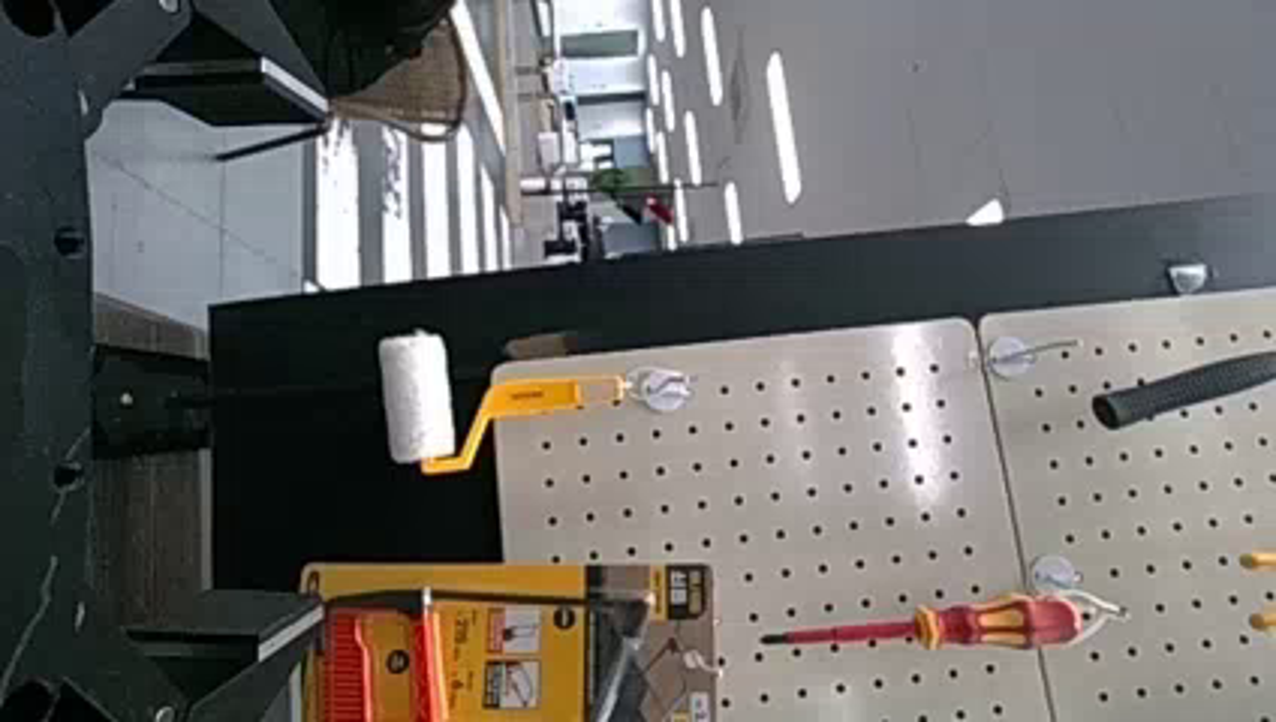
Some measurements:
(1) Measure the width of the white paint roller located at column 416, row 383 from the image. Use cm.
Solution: 4.1
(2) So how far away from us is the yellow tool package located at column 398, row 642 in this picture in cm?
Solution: 42.4
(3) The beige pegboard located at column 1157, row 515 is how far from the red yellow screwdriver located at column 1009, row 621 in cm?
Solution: 21.1
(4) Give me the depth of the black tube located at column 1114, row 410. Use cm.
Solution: 44.7
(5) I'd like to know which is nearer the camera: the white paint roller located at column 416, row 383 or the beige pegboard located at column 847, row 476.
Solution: white paint roller
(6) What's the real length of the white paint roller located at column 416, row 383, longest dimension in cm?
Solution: 7.8
